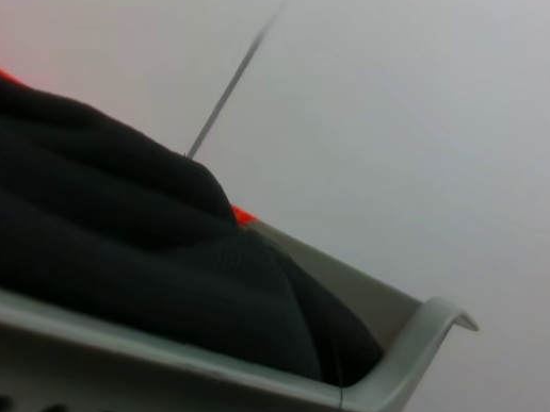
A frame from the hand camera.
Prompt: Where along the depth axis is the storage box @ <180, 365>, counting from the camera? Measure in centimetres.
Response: It's 10.6 centimetres away.

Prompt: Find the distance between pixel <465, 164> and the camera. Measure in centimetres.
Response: Roughly 46.3 centimetres from the viewpoint.

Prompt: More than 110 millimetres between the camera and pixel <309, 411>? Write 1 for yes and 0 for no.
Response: 1

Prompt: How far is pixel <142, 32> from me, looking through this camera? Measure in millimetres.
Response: Maybe 373 millimetres.

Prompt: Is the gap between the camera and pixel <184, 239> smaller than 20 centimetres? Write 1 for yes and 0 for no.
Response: 1

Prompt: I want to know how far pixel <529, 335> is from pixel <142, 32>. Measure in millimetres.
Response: Roughly 354 millimetres.

